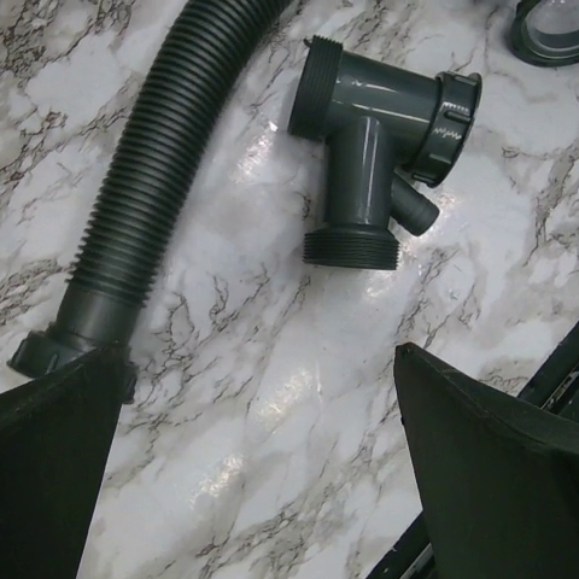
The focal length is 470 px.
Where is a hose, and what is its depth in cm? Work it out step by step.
Pixel: (212, 39)
Opposite edges: (111, 165), (184, 200)
Apparent size = sqrt((184 - 111)^2 + (200 - 165)^2) = 81 px
Physical size ≈ 4.3 cm
Depth = focal length * physical size / apparent size = 470 * 4.3 / 81 = 25.0 cm
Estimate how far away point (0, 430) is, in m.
0.083
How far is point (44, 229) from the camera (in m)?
0.287
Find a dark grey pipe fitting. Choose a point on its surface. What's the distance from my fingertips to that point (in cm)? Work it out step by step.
Where the fingertips would meet: at (259, 354), depth ≈ 14.9 cm
Dark grey pipe fitting: at (381, 117), depth ≈ 26.2 cm
Forward = object depth - fingertip depth = 26.2 - 14.9 = 11.3 cm
Right of the fingertips ≈ 6.3 cm
Down from the fingertips ≈ -11.8 cm
Total distance = sqrt(forward^2 + right^2 + down^2) = sqrt(11.3^2 + 6.3^2 + (-11.8)^2) = 17.5 cm
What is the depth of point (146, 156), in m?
0.253
